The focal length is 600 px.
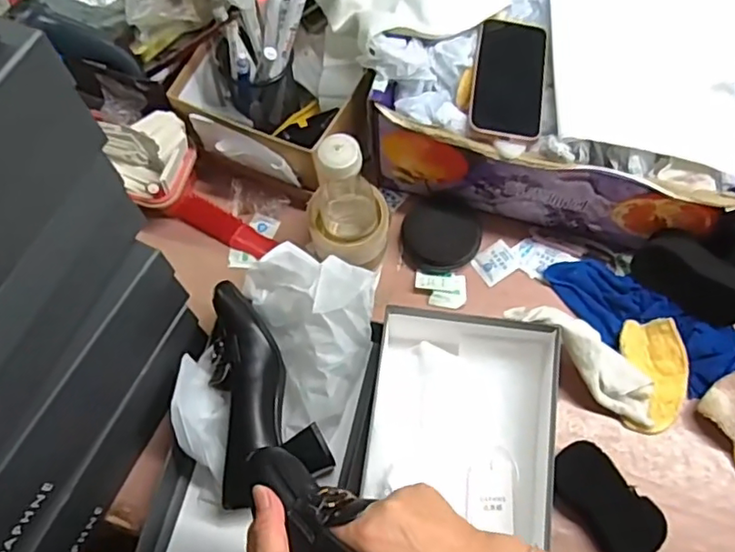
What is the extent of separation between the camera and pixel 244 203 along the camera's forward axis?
0.748 m

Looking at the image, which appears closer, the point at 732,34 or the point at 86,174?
the point at 86,174

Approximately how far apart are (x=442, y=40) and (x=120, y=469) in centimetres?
55.2

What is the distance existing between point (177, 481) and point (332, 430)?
0.167 m

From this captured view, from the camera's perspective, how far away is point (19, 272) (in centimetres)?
41.2

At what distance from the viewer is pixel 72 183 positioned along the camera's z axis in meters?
0.429

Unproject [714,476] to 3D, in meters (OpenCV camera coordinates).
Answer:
(0.370, 0.214, 0.594)

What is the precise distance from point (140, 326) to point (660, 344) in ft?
1.745

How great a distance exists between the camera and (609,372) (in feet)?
1.998

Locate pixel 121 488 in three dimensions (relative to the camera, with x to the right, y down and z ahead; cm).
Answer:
(-25.5, 22.4, 61.5)

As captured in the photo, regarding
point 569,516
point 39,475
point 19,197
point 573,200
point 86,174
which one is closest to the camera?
point 19,197

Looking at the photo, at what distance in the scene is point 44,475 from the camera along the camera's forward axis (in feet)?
1.664

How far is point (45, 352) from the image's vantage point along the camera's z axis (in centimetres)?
46.4

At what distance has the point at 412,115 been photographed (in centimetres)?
62.8

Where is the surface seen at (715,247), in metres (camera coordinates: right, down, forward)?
(0.368, -0.028, 0.615)

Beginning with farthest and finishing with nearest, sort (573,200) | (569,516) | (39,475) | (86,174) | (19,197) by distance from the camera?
(573,200)
(569,516)
(39,475)
(86,174)
(19,197)

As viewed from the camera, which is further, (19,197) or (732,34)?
(732,34)

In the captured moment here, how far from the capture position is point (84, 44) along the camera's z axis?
0.699m

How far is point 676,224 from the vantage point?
0.625m

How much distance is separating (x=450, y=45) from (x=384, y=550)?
49.8 cm

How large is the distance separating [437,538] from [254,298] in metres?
0.361

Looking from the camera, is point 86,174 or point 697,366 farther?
point 697,366

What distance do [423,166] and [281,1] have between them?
0.233 m
